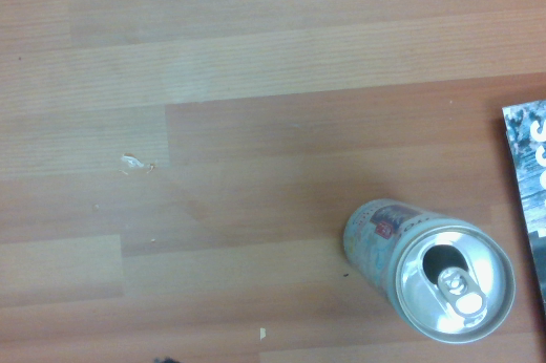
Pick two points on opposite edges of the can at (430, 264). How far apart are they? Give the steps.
Physical size ≈ 5.0 cm
Edges: (394, 307), (466, 222)
Size in the image = √((466 − 394)² + (307 − 222)²) = 111 px
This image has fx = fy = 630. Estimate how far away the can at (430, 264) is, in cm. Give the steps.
Depth = focal length × physical size ÷ size in the image = 630 × 5.0 ÷ 111 = 28.4 cm
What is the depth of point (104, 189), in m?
0.435
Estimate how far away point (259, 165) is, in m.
0.434
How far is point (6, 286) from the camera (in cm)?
43.3
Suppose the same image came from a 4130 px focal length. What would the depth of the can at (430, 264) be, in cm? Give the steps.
Depth = focal length × physical size ÷ size in the image = 4130 × 5.0 ÷ 111 = 186.0 cm
